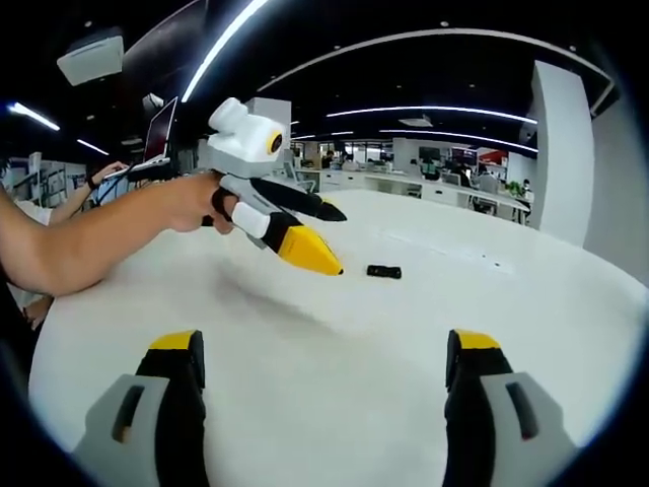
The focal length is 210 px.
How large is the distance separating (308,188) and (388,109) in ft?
9.705

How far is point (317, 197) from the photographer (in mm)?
283

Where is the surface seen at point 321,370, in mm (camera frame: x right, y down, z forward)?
(-1, 95, 141)

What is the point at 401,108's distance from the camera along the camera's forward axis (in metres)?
3.908

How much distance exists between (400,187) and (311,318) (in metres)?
3.238

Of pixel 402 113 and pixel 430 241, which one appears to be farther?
pixel 402 113

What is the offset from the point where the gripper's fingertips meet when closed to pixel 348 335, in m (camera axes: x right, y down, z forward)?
(0.012, 0.027, 0.054)

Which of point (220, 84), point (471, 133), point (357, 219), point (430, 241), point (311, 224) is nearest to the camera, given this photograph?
point (430, 241)

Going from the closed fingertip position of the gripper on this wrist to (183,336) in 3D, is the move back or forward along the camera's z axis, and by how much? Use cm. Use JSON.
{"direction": "back", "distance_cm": 4.5}

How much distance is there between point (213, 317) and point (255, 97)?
17.061ft

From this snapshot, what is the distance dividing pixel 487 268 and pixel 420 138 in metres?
5.736

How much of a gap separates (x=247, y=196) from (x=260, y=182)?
0.062 meters

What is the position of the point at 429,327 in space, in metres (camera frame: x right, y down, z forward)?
(0.106, 0.083, 0.185)

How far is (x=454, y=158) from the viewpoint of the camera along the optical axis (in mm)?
3843

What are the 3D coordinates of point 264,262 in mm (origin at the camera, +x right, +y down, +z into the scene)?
(-83, 26, 297)

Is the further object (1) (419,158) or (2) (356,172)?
(1) (419,158)

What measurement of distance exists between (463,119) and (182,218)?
590.8cm

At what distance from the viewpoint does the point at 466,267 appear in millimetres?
267

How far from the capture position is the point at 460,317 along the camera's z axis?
0.178m

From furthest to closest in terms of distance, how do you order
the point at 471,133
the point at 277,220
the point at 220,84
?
the point at 471,133
the point at 220,84
the point at 277,220

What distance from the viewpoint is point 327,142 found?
5239 millimetres

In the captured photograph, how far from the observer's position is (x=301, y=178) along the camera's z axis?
10.919ft

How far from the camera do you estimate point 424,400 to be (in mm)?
110

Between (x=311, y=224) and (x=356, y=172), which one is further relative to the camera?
(x=356, y=172)

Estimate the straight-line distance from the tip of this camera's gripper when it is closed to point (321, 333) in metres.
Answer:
0.061

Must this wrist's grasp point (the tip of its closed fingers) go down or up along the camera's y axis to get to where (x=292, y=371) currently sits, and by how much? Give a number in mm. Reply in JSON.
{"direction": "down", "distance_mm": 39}

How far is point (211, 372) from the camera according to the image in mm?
124
